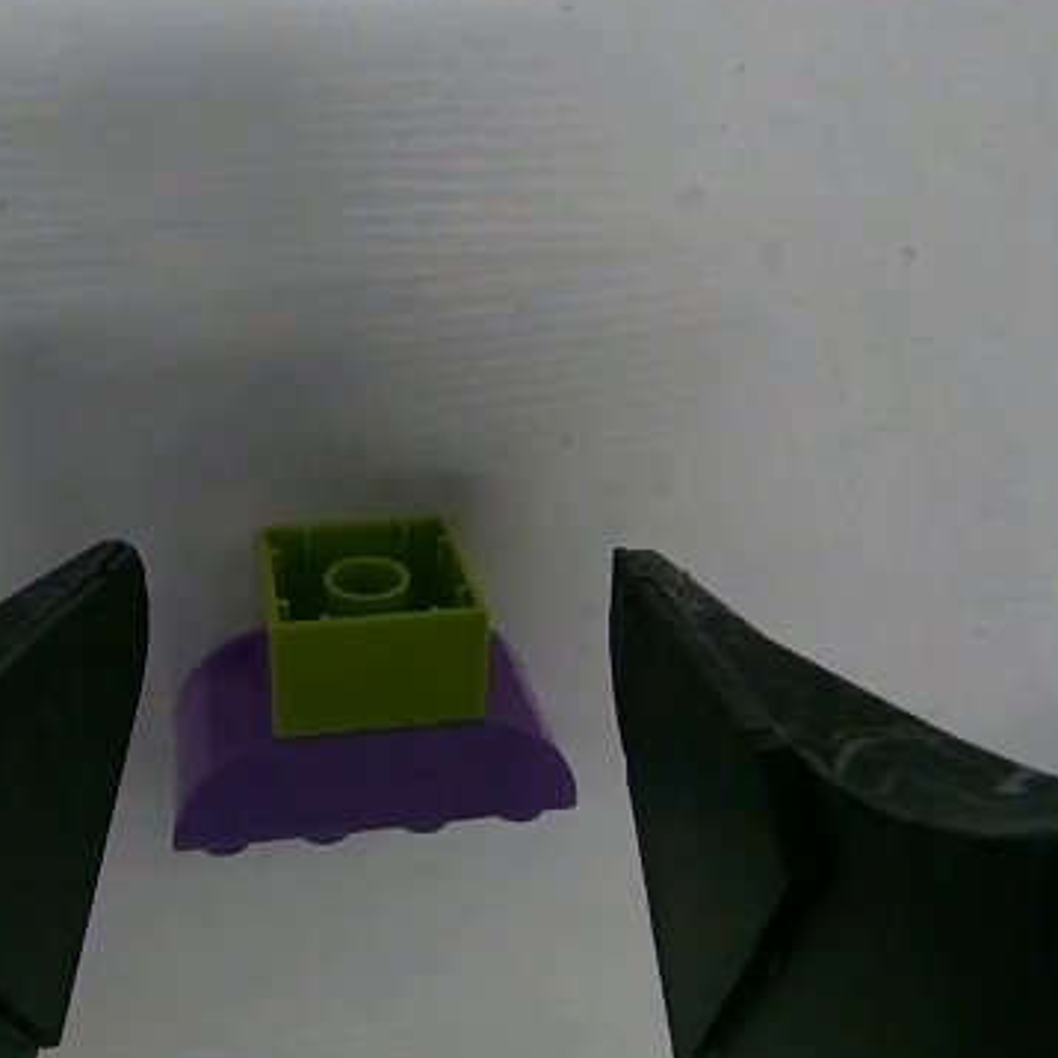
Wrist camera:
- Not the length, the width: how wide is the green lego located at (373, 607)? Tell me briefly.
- In reality, the green lego located at (373, 607) is 0.032 m wide.
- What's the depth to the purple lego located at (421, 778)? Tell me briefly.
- The depth of the purple lego located at (421, 778) is 0.177 m.
